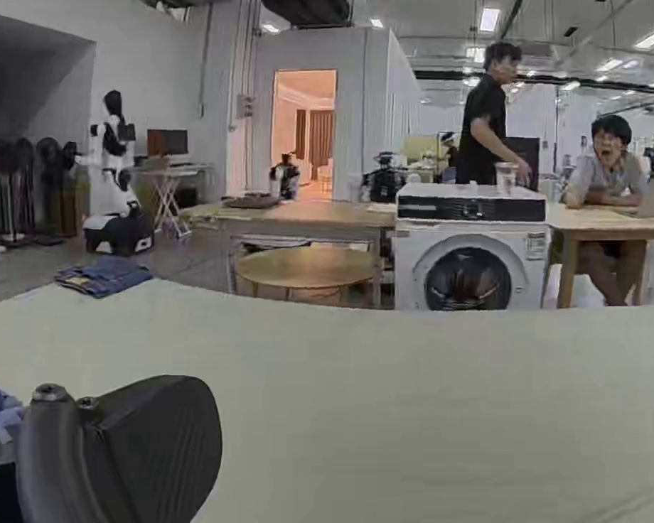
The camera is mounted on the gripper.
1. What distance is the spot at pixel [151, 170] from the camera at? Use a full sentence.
Measured from the camera, the spot at pixel [151, 170] is 4765 mm away.
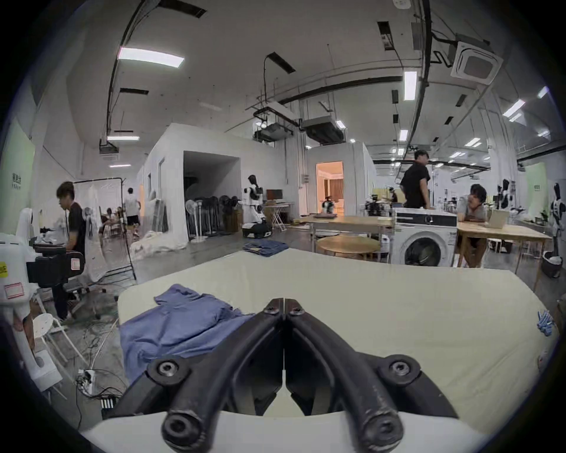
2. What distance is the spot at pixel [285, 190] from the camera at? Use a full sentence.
Measured from the camera, the spot at pixel [285, 190] is 6457 mm away.
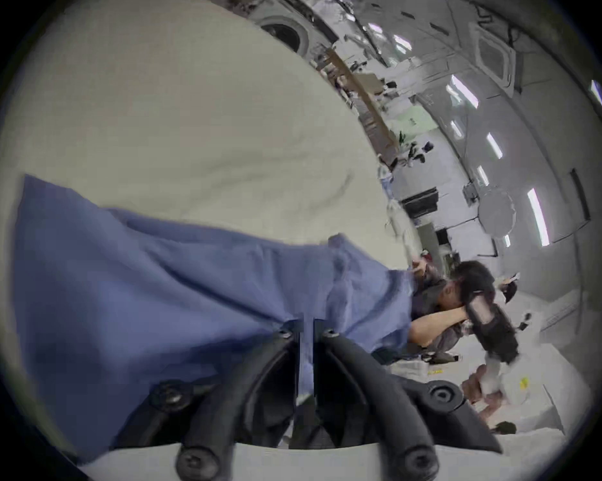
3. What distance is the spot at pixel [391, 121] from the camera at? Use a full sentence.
Measured from the camera, the spot at pixel [391, 121] is 4113 mm away.
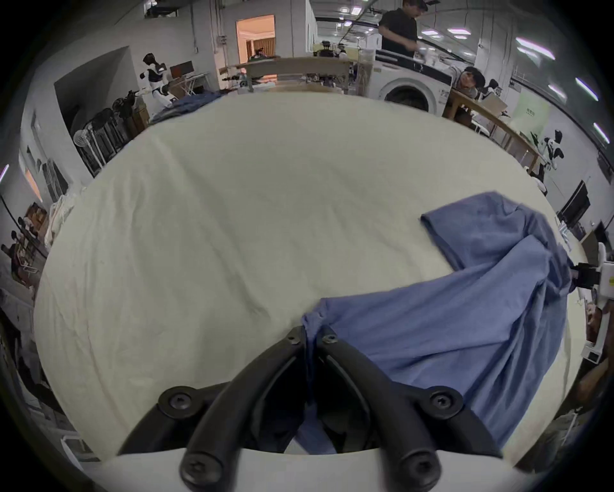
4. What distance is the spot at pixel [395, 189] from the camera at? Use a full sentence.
Measured from the camera, the spot at pixel [395, 189] is 208 mm away.
